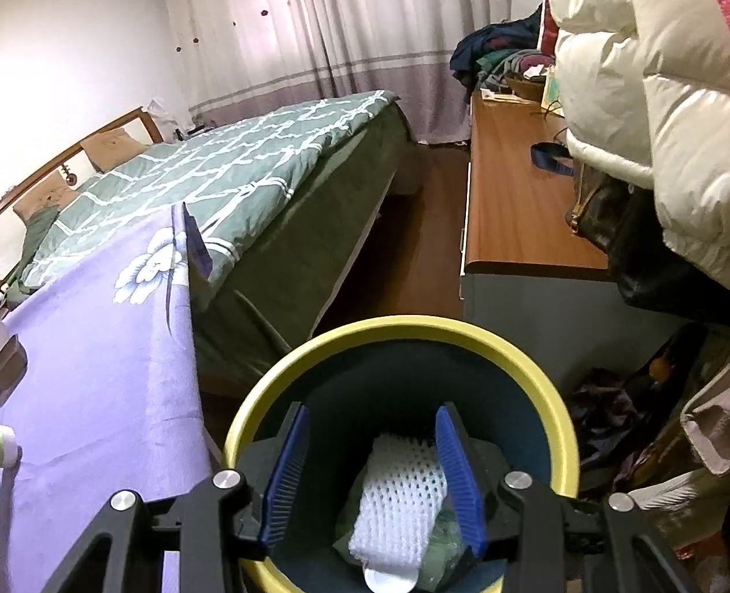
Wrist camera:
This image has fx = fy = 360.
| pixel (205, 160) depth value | 60.4 inches |
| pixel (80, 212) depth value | 61.7 inches |
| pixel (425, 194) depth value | 82.2 inches |
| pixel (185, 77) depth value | 104.9 inches |
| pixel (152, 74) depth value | 92.7 inches |
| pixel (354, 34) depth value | 88.2 inches |
